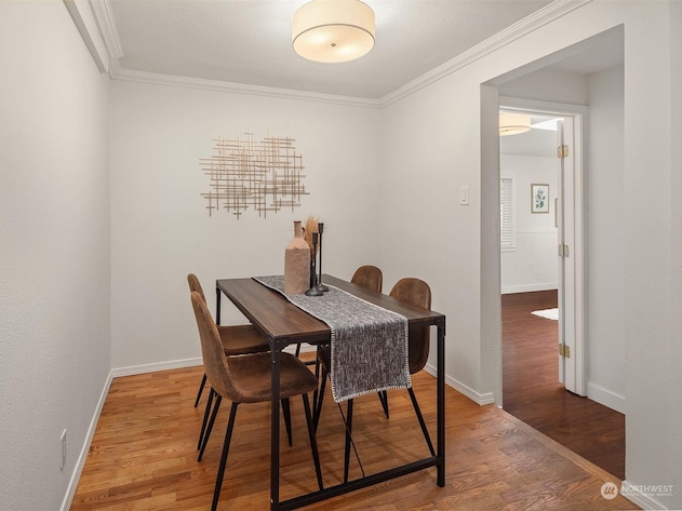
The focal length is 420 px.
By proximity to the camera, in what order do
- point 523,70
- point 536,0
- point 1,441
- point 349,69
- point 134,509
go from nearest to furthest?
point 1,441 < point 134,509 < point 536,0 < point 523,70 < point 349,69

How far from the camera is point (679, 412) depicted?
1.70 meters

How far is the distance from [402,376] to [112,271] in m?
2.51

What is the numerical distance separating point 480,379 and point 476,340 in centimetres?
26

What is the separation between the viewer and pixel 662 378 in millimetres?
1760

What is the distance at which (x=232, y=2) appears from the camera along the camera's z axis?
7.26 feet

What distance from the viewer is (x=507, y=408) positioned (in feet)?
9.87

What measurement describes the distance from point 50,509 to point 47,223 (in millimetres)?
1057

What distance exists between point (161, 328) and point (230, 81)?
2108 millimetres

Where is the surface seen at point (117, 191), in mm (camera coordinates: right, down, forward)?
(-1731, -493, 3267)

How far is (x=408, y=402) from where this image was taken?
2.87m

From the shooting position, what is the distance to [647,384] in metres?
1.81

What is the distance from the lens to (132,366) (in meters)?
3.37

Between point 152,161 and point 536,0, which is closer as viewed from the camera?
point 536,0

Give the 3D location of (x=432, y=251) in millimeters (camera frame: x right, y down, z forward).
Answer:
(732, -34, 3376)

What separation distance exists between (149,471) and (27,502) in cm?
80

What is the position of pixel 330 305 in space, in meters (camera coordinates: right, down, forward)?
(-0.05, 0.25, 2.15)

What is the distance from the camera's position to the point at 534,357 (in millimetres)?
4113

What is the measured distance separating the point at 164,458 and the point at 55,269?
1.13m

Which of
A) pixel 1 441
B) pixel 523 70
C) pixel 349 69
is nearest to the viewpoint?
pixel 1 441

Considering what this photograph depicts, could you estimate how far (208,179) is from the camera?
139 inches

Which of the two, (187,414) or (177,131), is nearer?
(187,414)

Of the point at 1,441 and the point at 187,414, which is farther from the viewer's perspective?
the point at 187,414
